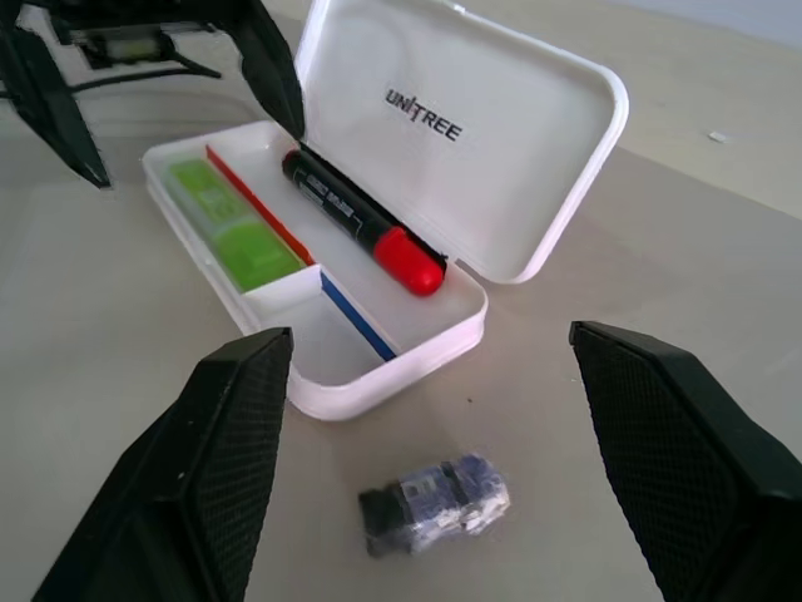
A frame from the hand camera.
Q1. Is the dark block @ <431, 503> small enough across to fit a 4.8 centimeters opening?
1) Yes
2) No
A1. 1) Yes

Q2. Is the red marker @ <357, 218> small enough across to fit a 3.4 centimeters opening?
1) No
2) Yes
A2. 2) Yes

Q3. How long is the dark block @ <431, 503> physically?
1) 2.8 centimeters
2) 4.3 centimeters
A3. 2) 4.3 centimeters

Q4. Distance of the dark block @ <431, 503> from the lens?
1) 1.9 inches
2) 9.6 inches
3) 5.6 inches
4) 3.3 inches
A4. 3) 5.6 inches

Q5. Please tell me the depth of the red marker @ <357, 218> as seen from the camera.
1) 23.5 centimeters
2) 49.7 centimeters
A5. 1) 23.5 centimeters

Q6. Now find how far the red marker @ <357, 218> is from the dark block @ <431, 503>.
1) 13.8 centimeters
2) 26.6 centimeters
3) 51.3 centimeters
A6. 1) 13.8 centimeters

